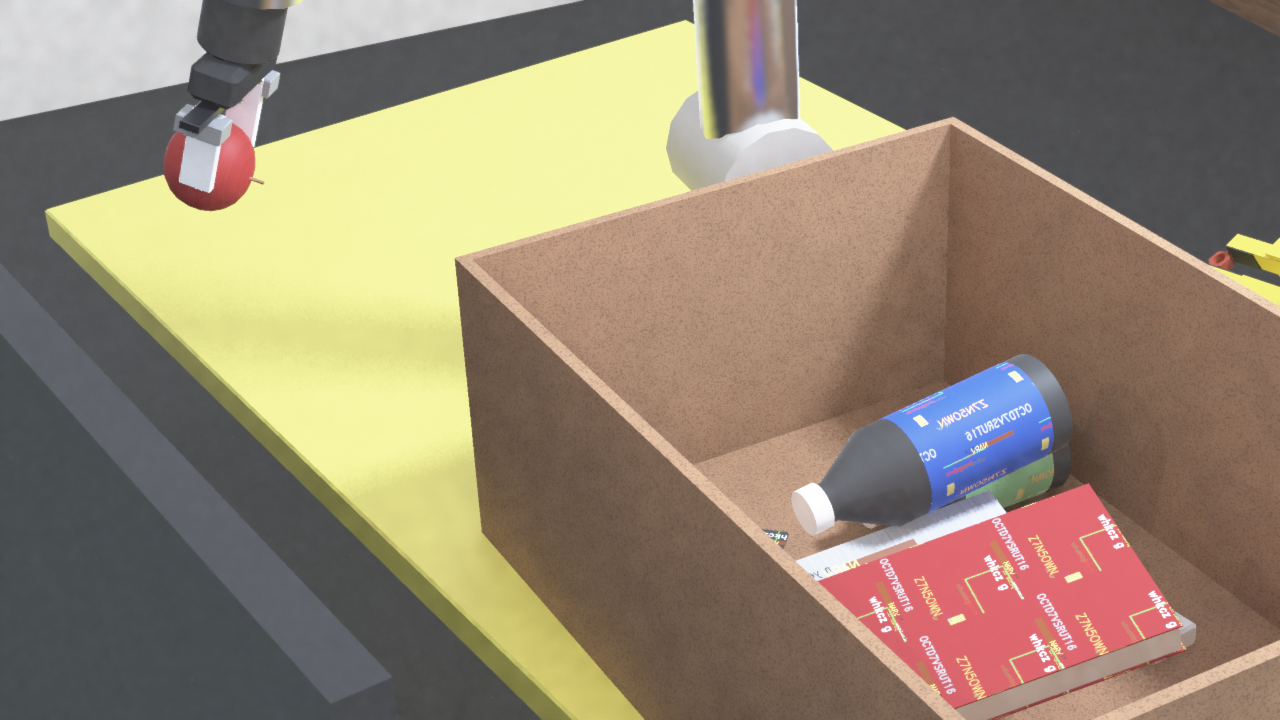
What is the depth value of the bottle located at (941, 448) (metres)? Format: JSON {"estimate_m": 1.38}
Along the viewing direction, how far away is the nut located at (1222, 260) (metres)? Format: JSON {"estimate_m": 1.64}
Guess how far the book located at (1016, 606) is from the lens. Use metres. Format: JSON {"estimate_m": 1.28}
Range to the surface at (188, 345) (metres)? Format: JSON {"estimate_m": 1.83}
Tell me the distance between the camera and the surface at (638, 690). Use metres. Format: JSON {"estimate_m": 1.38}
